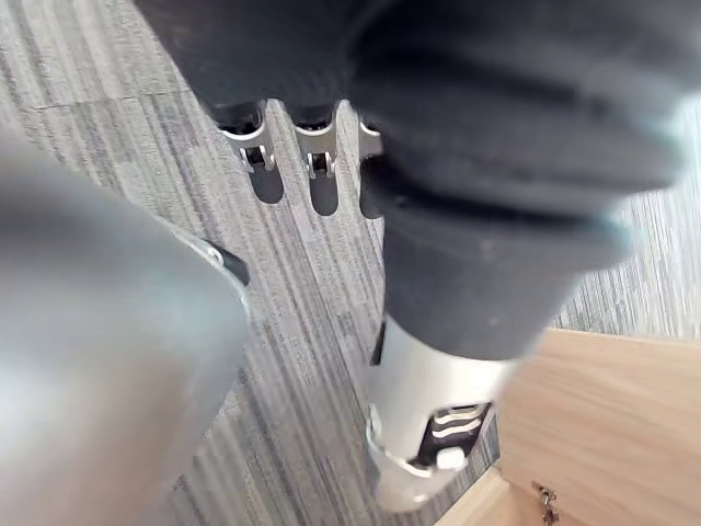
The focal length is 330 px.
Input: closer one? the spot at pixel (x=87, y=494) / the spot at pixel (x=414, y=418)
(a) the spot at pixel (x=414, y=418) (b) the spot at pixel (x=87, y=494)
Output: a
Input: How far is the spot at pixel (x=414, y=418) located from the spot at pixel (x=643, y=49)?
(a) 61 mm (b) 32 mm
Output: a
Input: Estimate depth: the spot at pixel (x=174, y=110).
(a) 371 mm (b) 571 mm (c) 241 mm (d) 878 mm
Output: b
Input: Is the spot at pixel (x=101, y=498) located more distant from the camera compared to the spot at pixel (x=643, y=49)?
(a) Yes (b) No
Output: a
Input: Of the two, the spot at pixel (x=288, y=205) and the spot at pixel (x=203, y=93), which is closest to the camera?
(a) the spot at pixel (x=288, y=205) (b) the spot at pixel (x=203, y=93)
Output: b
